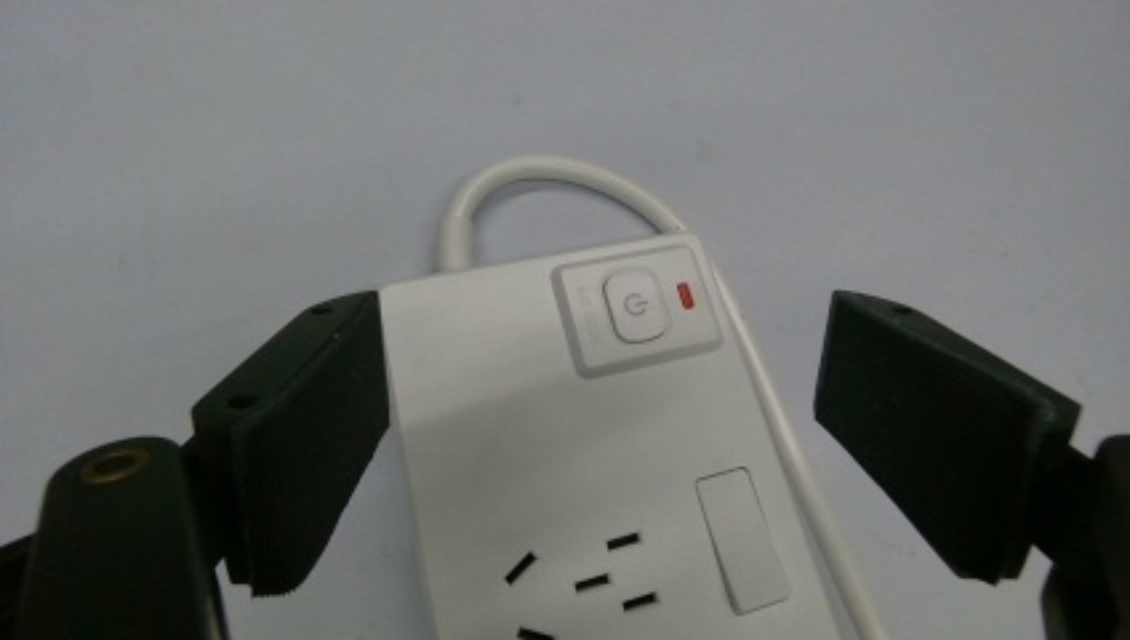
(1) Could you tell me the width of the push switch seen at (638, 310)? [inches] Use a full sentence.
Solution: Width-wise, the push switch seen at (638, 310) comes in at 0.5 in.
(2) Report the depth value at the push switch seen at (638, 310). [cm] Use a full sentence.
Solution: The depth of the push switch seen at (638, 310) is 14.2 cm.
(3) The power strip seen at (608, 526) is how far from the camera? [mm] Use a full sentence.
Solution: The distance between the lens and the power strip seen at (608, 526) is 127 mm.
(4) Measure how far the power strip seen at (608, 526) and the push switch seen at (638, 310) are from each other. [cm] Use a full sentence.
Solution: Between the power strip seen at (608, 526) and the push switch seen at (638, 310), the distance is 5.1 cm.
